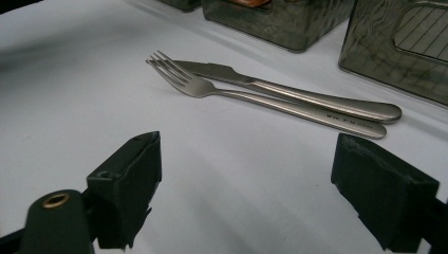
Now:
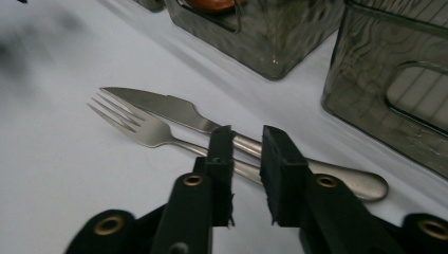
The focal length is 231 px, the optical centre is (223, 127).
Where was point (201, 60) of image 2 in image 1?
[233, 42]
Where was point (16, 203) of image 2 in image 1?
[76, 140]
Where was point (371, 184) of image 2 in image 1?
[387, 110]
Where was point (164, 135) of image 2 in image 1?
[209, 88]
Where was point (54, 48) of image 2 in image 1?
[97, 36]
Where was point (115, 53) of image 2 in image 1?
[155, 38]
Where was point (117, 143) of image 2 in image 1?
[167, 96]
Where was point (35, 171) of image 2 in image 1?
[91, 118]
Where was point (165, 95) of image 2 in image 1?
[206, 63]
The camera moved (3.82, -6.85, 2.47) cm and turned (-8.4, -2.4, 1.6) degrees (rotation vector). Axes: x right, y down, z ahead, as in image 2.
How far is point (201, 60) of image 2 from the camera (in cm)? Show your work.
Same point in image 1: (233, 42)
Lens distortion: small
Corrected for the turn = (233, 42) rotated by (8.4, 2.4, -1.6) degrees = (241, 0)
Parallax in y = 0 - 60 = -60 px
Pixels from centre = 0 - 127 = -127 px
Depth = (focal length × move down - pixels from centre × move ahead) / parallax = (231 × (-6.85) - (-127) × 2.47) / (-60) = (-1582.35 - (-313.69)) / (-60) = -1268.66 / (-60) = 21.1 cm
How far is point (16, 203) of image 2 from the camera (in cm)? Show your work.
Same point in image 1: (76, 140)
Lens distortion: small
Corrected for the turn = (76, 140) rotated by (8.4, 2.4, -1.6) degrees = (89, 110)
Parallax in y = 110 - 203 = -93 px
Pixels from centre = 110 - 127 = -17 px
Depth = (focal length × move down - pixels from centre × move ahead) / parallax = (231 × (-6.85) - (-17) × 2.47) / (-93) = (-1582.35 - (-41.99)) / (-93) = -1540.36 / (-93) = 16.6 cm
